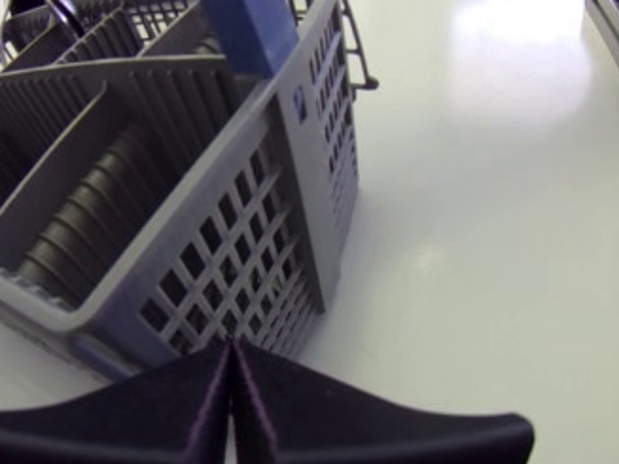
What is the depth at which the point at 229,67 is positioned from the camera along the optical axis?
0.351ft

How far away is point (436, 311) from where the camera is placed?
0.588 ft

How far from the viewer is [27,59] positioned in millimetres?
176

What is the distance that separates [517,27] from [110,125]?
34.0 cm

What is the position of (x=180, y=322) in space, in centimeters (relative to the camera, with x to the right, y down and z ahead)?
(-2.9, 2.1, 9.2)

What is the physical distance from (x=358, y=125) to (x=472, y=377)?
16.1 cm

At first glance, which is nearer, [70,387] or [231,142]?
[231,142]

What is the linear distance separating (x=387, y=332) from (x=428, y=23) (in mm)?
274

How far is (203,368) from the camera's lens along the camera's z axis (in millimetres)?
79

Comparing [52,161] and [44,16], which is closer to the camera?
[52,161]

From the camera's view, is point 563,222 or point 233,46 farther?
point 563,222

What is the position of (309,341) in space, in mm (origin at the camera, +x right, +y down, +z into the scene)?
(1, 46, 179)

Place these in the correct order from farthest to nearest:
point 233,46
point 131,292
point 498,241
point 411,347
point 498,241 → point 411,347 → point 233,46 → point 131,292

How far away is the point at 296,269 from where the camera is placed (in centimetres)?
15.2

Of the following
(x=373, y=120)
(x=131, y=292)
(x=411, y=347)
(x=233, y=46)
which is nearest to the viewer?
(x=131, y=292)

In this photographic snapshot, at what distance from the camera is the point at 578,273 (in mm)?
177

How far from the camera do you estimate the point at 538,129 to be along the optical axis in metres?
0.24

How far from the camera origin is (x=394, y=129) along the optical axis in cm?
25.1

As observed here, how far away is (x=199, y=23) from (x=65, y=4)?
95mm

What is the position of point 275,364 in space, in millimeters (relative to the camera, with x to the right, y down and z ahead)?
(-6, 26, 82)

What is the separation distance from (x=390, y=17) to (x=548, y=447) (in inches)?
13.28

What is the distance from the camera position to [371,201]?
0.22 metres

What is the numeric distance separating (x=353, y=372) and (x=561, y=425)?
93mm
